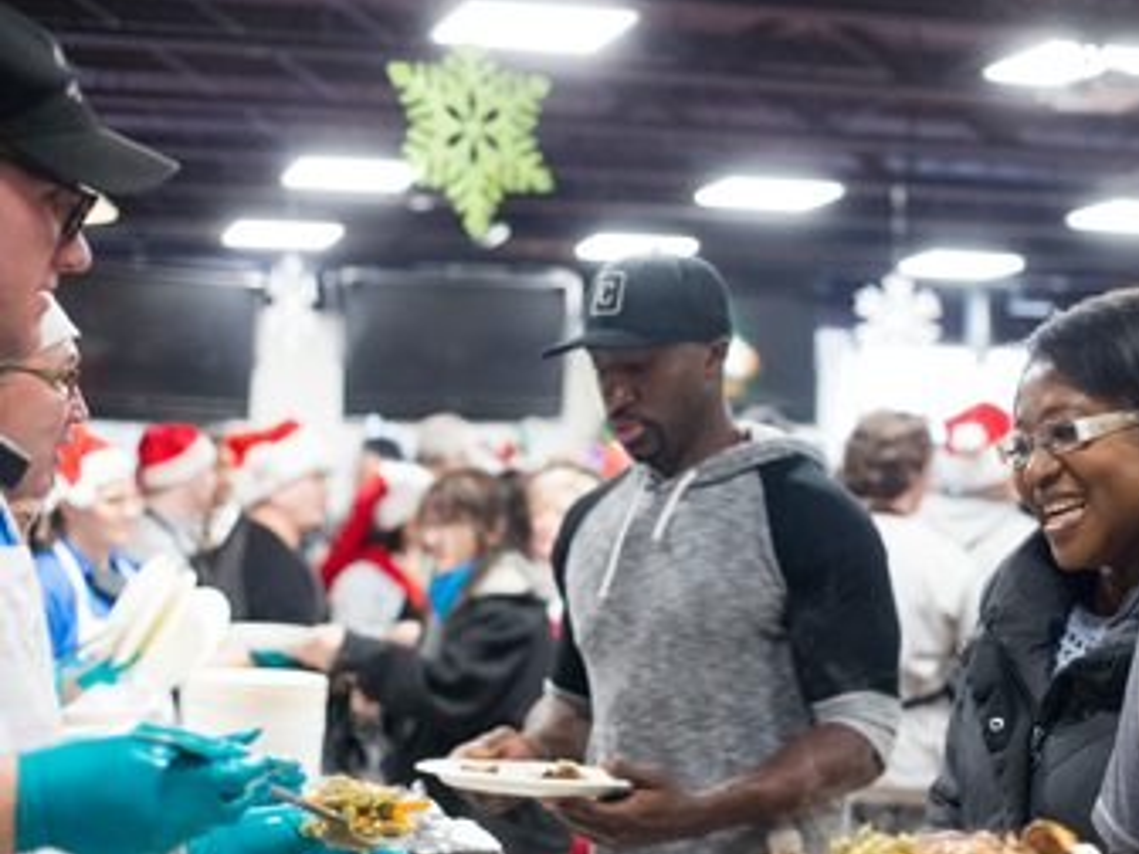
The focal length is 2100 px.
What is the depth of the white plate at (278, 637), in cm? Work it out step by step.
Edge pixels: (228, 632), (313, 632)
Physical size ~ 18.8 cm
Size in the image = 313 - 228 = 85 px
Depth = focal length * physical size / size in the image = 2100 * 18.8 / 85 = 464.5 cm
